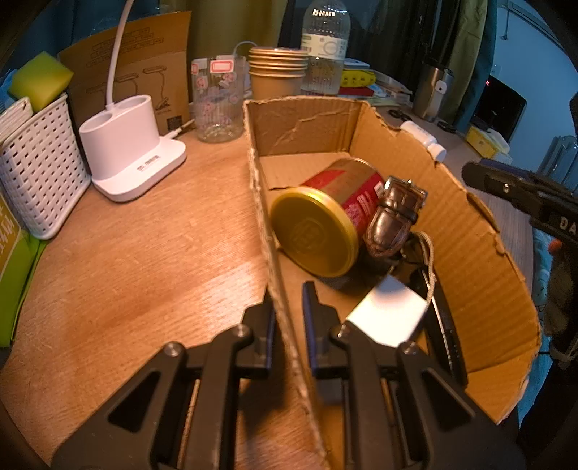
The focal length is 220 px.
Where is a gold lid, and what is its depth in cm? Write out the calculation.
Position in the image: (314, 229)
Edge pixels: (282, 193), (347, 270)
Apparent span = √((347 - 282)² + (270 - 193)²) = 101 px
Real span ≈ 5.4 cm
Distance from the camera = focal length · real span / apparent span = 220 · 5.4 / 101 = 11.8 cm
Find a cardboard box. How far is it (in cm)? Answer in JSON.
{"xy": [296, 136], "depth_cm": 21.3}
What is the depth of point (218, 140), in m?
0.237
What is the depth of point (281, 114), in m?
0.192
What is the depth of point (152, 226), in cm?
15.6
